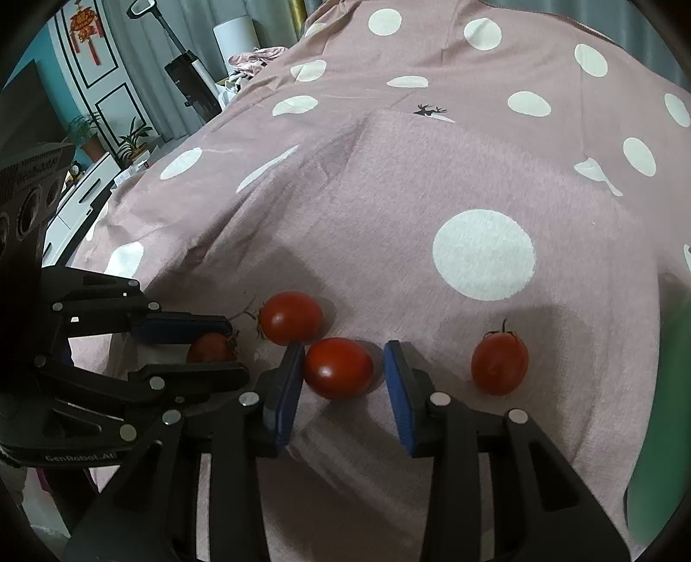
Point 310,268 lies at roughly 163 millimeters from the camera.
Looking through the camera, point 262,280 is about 164 millimeters away.
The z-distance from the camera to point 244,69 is 466 millimeters.
